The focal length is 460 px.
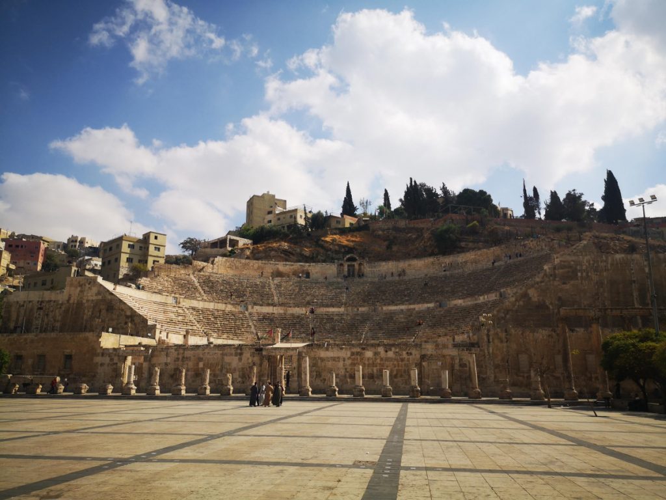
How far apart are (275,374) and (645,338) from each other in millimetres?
20667

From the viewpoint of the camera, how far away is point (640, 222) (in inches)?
2731

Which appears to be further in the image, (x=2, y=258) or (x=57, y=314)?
(x=2, y=258)

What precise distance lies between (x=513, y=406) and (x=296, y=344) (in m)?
17.7

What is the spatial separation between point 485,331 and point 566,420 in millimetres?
14572

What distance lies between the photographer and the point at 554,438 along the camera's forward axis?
11266 millimetres

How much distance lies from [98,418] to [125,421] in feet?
4.99

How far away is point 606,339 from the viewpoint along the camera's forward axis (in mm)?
23734

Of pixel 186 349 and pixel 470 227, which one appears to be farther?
pixel 470 227

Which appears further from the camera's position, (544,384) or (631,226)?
(631,226)

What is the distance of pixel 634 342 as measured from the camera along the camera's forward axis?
21.4m

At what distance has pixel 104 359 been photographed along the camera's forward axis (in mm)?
30391

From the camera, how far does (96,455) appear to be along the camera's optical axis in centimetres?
843

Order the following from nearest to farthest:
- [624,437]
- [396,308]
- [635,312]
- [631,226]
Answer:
[624,437], [635,312], [396,308], [631,226]

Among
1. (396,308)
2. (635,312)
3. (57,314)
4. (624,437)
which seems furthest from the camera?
(396,308)

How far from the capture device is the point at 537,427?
44.2 feet

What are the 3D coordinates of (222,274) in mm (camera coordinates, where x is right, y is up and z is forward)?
(-12203, -2684, 50656)

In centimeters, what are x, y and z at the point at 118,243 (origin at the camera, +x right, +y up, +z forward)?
(-3337, 106, 7169)

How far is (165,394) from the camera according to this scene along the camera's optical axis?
28266mm

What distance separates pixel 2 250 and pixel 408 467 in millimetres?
78658

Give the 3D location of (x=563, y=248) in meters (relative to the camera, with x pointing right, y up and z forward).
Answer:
(22.52, 0.16, 44.97)

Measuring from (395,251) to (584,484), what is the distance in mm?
67294

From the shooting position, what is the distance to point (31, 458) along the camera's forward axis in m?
8.08
